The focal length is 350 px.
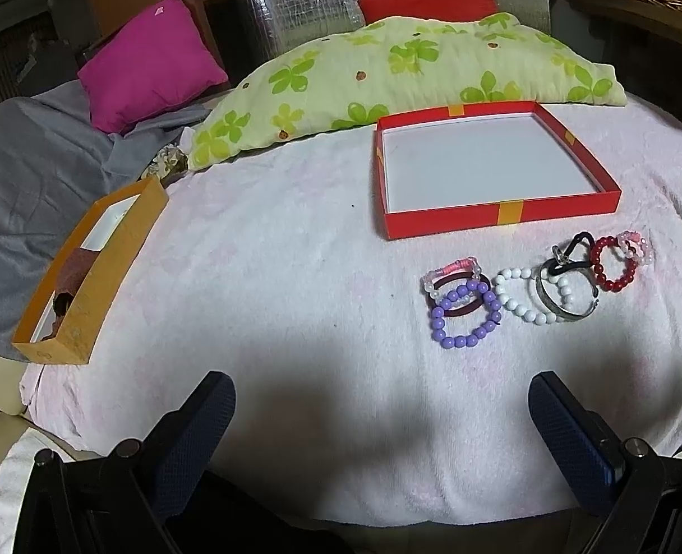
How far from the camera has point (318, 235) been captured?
0.383 meters

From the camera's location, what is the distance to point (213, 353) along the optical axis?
1.035 ft

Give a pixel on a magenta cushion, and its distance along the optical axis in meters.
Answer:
[150,59], 0.658 meters

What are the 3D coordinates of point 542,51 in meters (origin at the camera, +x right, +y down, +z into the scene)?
(0.367, -0.434, 0.464)

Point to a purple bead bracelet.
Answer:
[466,318]

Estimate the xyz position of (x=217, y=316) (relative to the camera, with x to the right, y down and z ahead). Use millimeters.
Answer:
(-130, 41, 344)

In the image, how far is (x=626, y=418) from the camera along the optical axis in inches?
7.03

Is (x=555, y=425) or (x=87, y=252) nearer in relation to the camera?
(x=555, y=425)

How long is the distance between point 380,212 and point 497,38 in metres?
0.463

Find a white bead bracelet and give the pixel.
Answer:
(520, 296)

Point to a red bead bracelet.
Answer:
[614,264]

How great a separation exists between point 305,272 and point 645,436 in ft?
1.159

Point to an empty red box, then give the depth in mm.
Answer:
(498,216), 309 mm

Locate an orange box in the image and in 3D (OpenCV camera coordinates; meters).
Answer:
(94, 261), at (-0.390, -0.023, 0.440)

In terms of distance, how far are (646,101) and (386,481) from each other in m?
0.890

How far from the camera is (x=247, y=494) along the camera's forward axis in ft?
0.831

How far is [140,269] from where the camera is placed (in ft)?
1.500

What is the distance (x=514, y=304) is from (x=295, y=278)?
8.25 inches

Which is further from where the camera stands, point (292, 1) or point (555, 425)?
point (292, 1)

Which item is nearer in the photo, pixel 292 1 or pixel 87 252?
pixel 87 252

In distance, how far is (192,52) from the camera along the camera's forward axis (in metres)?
0.695

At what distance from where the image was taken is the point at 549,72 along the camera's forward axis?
1.497ft

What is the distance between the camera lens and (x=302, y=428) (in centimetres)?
25.2
